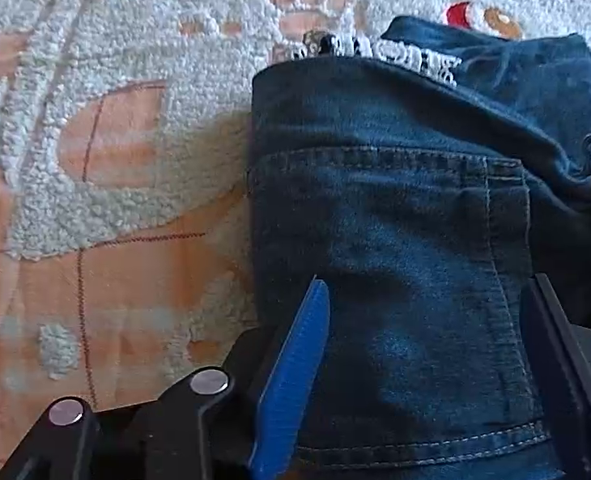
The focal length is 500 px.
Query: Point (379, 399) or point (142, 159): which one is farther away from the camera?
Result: Point (142, 159)
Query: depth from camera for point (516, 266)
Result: 15cm
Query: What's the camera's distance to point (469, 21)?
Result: 26cm
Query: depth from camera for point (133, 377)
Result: 16cm
